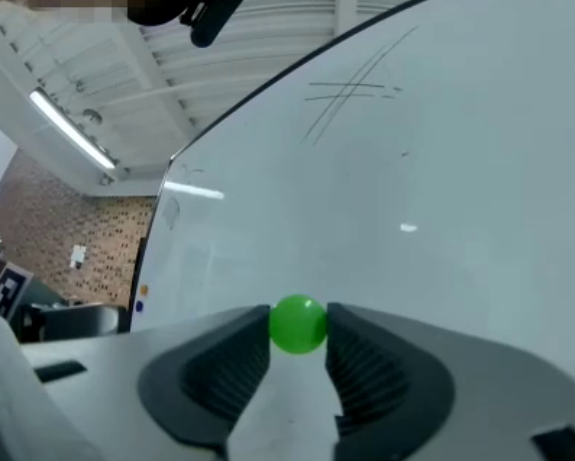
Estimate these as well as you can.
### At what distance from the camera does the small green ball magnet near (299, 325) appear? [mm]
111

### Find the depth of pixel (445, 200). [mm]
149

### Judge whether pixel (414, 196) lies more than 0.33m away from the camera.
No

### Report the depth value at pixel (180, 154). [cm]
61.7

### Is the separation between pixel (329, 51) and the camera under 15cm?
No

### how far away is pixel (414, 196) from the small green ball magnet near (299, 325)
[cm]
13.9

